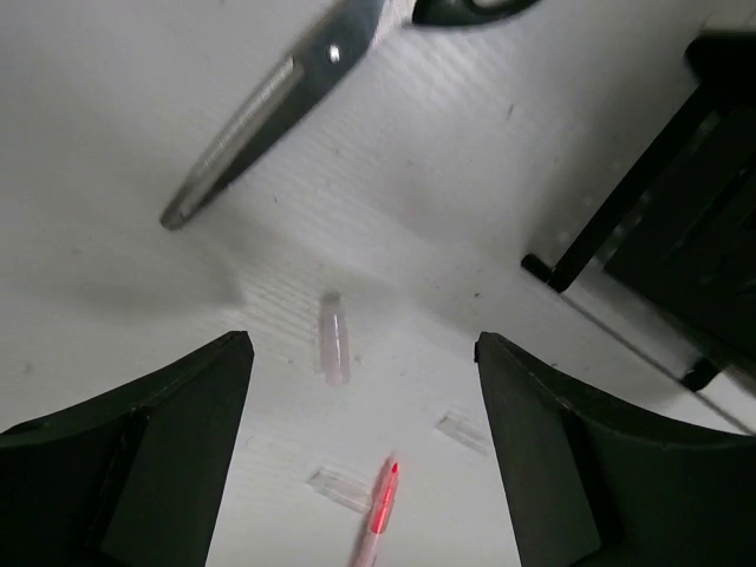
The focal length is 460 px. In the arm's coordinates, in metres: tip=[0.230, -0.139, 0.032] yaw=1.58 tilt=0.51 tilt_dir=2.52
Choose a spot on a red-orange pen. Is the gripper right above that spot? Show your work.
Red-orange pen: pixel (382, 508)
Going straight down, the gripper lands at: (341, 299)
Gap right in the image: about 0.015 m
Gap up in the image: about -0.125 m
Image right, in the arm's axes = (cos(yaw), sin(yaw)) = (cos(1.58), sin(1.58)) = (-0.009, 1.000)
Image up, in the arm's axes = (-sin(yaw), cos(yaw)) = (-1.000, -0.009)
Move = gap right * image right + gap up * image up = 0.015 * (-0.009, 1.000) + (-0.125) * (-1.000, -0.009) = (0.125, 0.016) m
Target = tip + move = (0.230, -0.139) + (0.125, 0.016) = (0.355, -0.123) m
Length of the move = sqrt(0.125^2 + 0.016^2) = 0.126 m
Lined up (within 0.02 m)? 0.126 >= 0.02, so no
